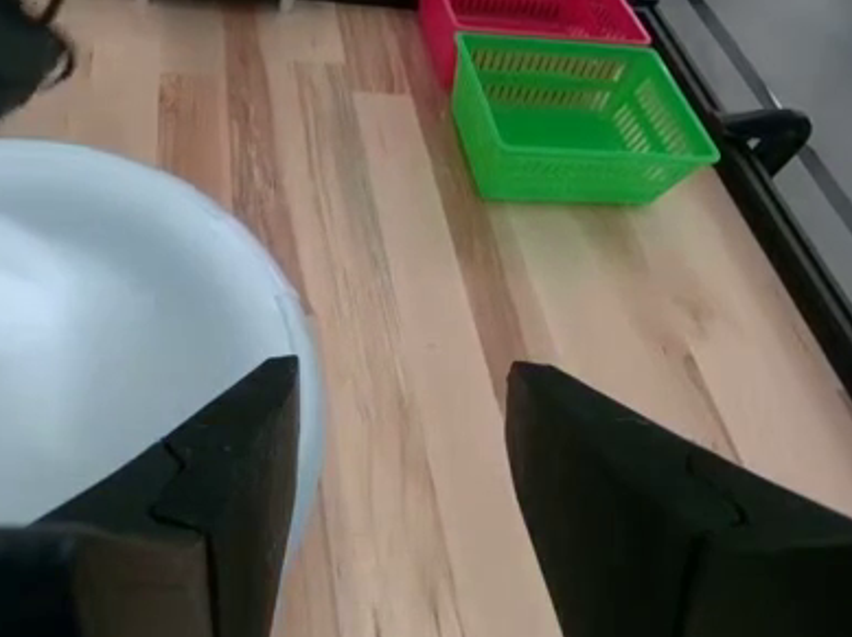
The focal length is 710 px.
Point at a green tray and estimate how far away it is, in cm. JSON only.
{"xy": [581, 130], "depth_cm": 52.9}
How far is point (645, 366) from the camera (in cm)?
40.4
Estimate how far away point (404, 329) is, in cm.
38.8
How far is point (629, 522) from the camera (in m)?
0.069
